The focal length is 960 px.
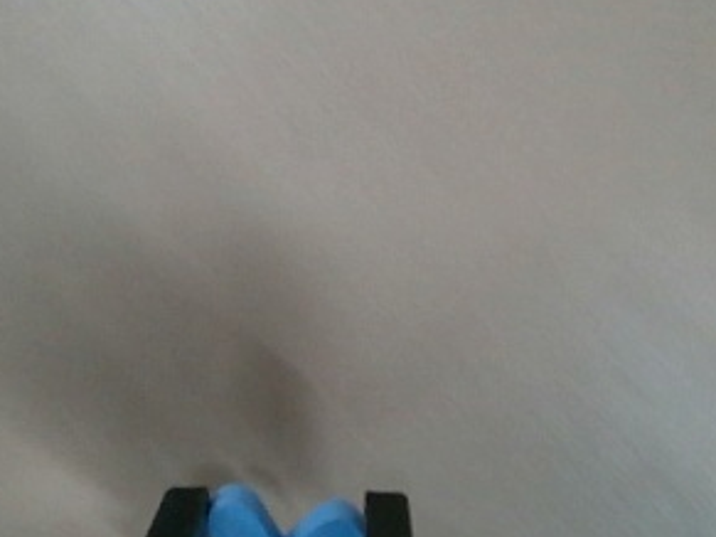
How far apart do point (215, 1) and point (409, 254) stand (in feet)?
0.19

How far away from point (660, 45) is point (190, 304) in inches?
3.94

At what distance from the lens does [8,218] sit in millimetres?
173

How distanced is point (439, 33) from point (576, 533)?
3.98 inches

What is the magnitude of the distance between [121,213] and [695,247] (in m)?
0.11

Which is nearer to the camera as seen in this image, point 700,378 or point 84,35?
point 84,35

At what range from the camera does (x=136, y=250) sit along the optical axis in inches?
6.91

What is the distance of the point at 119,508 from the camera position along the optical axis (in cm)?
18.3

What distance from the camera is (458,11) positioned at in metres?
0.17

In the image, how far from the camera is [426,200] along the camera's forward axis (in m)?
0.18

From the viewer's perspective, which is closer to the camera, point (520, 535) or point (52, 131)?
point (52, 131)

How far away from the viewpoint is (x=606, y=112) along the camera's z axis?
7.01 inches

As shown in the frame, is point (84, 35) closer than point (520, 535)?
Yes

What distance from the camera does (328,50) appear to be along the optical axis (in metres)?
0.17

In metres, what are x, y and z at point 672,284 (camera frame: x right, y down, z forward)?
(0.061, 0.003, 0.185)

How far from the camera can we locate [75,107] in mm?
170

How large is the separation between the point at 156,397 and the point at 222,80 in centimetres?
6.1

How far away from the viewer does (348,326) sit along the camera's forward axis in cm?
18.1

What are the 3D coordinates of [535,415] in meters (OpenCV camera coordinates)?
(0.034, 0.028, 0.187)

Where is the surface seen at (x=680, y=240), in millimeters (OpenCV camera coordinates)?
(62, -6, 183)

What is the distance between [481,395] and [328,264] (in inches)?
1.53
